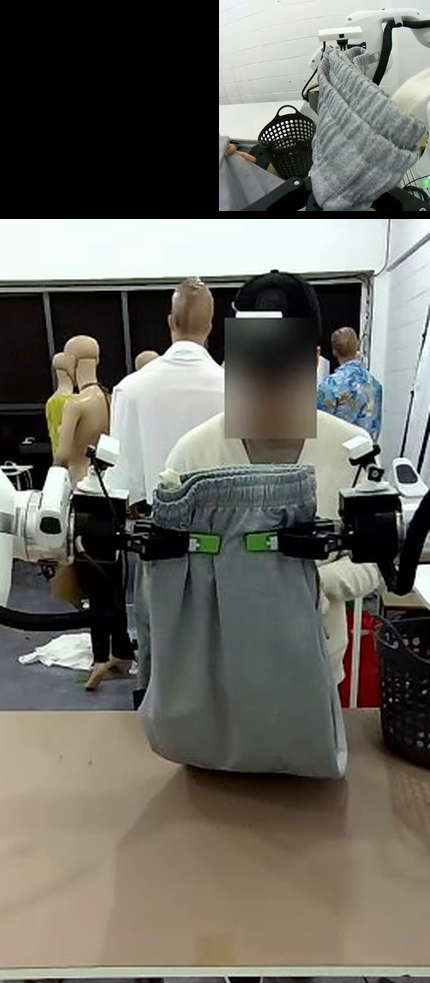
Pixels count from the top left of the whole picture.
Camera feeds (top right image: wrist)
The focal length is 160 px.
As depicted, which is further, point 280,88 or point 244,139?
point 280,88

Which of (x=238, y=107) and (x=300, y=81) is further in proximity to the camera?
(x=300, y=81)

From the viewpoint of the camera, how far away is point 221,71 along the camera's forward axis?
1.70 m

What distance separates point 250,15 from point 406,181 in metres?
2.01

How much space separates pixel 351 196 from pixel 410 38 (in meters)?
1.72

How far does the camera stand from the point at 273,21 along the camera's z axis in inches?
57.44

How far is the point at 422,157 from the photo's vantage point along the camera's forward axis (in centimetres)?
68.1

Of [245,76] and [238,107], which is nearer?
[238,107]

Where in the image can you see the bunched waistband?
(361, 141)

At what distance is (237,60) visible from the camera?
64.27 inches

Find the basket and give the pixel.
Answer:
(287, 142)

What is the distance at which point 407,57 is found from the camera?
1.45 metres

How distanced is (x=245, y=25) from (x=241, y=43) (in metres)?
0.21

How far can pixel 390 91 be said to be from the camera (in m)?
1.62

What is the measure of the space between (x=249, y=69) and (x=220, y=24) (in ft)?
2.37

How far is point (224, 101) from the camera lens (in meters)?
1.87

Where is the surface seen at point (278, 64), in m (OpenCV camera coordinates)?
(-0.493, -0.451, 1.628)

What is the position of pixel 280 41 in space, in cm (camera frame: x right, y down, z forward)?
(-46.6, -67.4, 154.4)

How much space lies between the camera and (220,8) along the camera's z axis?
4.450 feet
